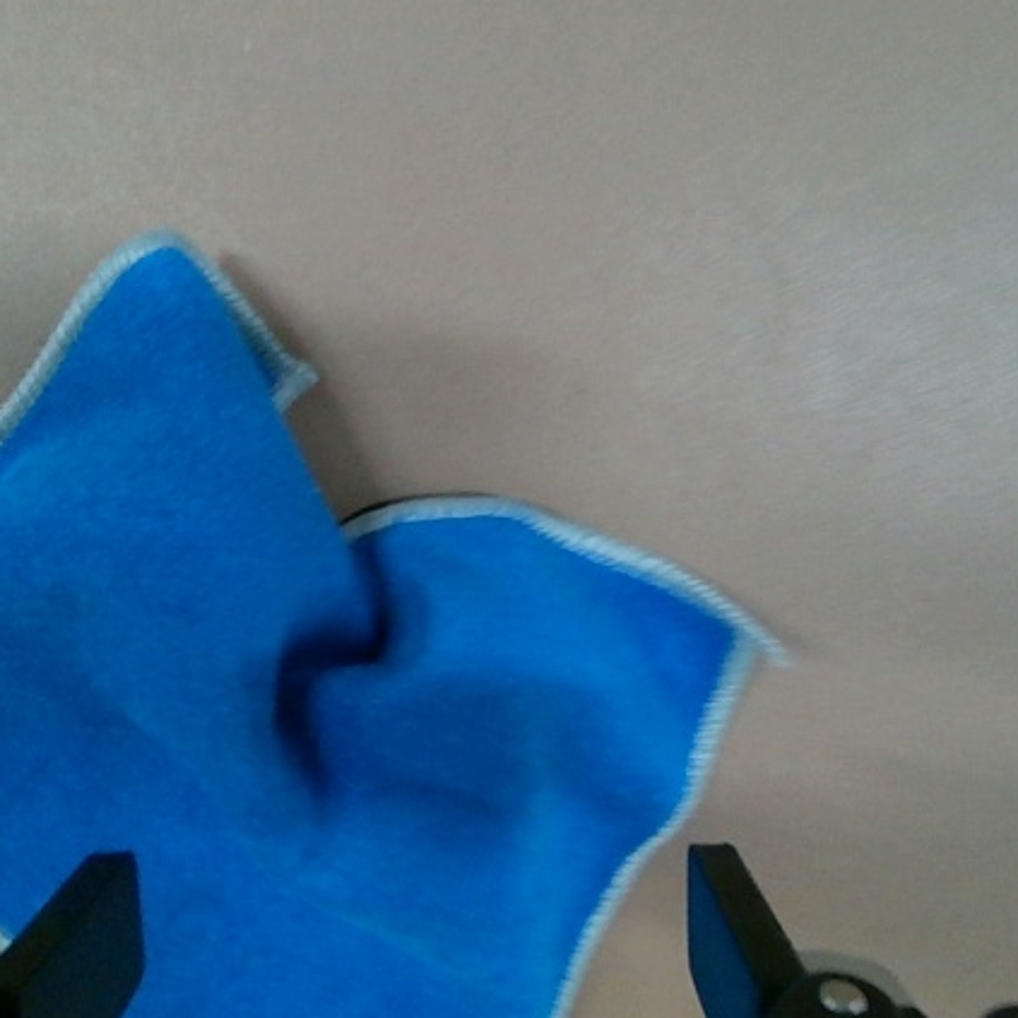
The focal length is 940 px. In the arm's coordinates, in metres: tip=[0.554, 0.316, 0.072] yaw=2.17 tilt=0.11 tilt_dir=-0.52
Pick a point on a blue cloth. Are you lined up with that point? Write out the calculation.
Blue cloth: at (391, 747)
Going straight down, the gripper lands at: (448, 759)
Gap right in the picture ~ -0.012 m
Gap up in the picture ~ 0.003 m
Picture right, in the arm's axes = (cos(yaw), sin(yaw)) = (cos(2.17), sin(2.17)) = (-0.564, 0.826)
Picture up, in the arm's axes = (-sin(yaw), cos(yaw)) = (-0.826, -0.564)
Move = gap right * picture right + gap up * picture up = -0.012 * (-0.564, 0.826) + 0.003 * (-0.826, -0.564) = (0.004, -0.012) m
Target = tip + move = (0.554, 0.316) + (0.004, -0.012) = (0.558, 0.304) m
Distance to move = sqrt(0.004**2 + (-0.012)**2) = 0.013 m
Lined up (within 0.02 m)? 0.013 < 0.02, so yes
